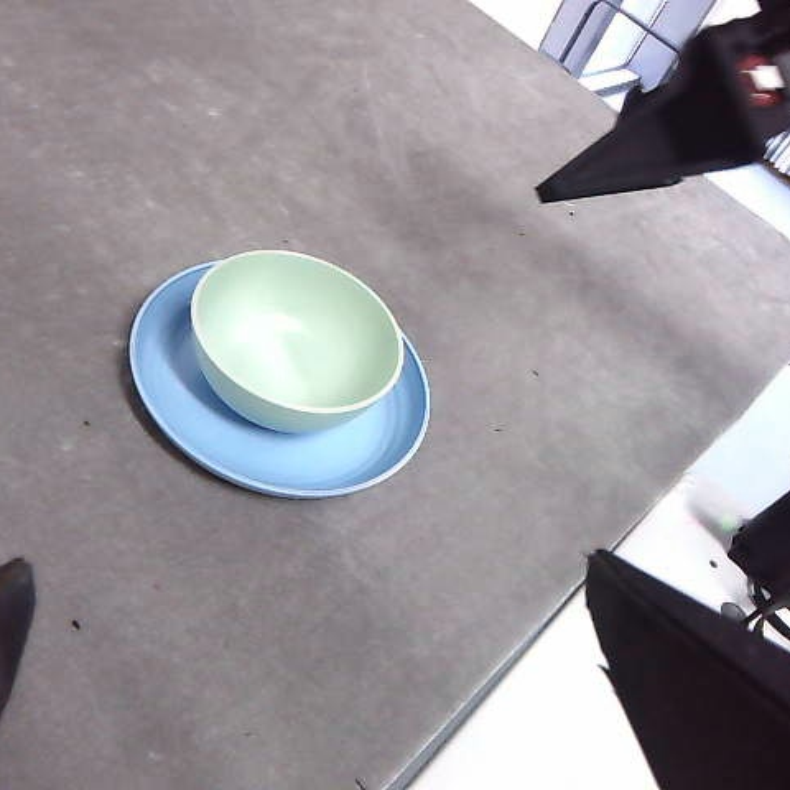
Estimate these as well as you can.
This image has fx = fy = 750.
From the wrist camera, does the plate seen at (343, 460) show up left or right of the gripper? -> right
teleop check: sideways distance from claw to the bowl seen at (298, 346) in inches? Positive means left. -> 0.5
How far forward along the tool axis does the plate seen at (343, 460) sit relative to the gripper's fingertips in inches? -> 12.7
